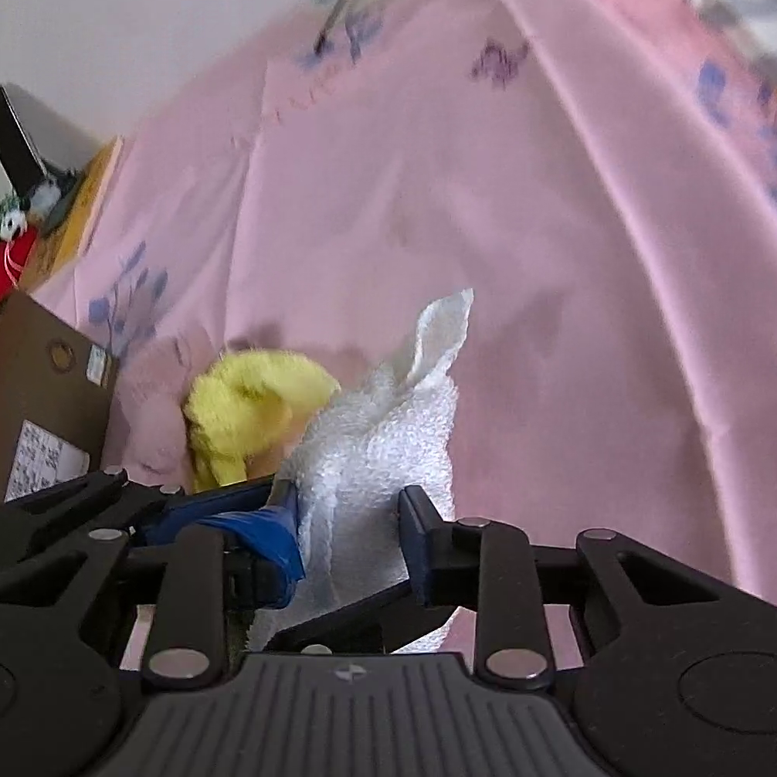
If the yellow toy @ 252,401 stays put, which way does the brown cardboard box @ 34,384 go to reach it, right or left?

right

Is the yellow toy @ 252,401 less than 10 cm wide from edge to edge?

Yep.

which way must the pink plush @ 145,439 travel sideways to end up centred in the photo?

right

